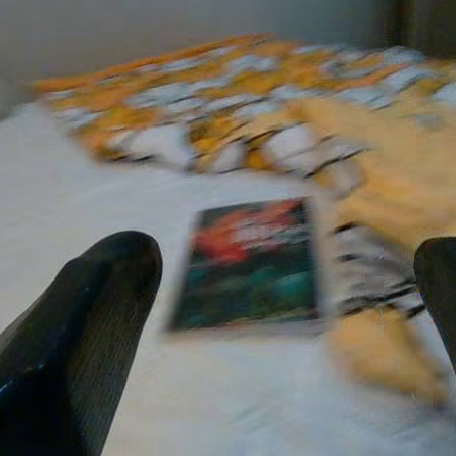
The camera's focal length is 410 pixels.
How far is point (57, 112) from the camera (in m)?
0.950
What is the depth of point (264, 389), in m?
0.318
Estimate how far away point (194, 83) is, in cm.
100.9
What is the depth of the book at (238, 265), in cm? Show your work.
Real size ≈ 13.2 cm
Edge pixels: (186, 270), (314, 259)
Size in the image = √((314 - 186)² + (270 - 259)²) = 128 px
Distance = focal length × real size / size in the image = 410 × 13.2 / 128 = 42.3 cm
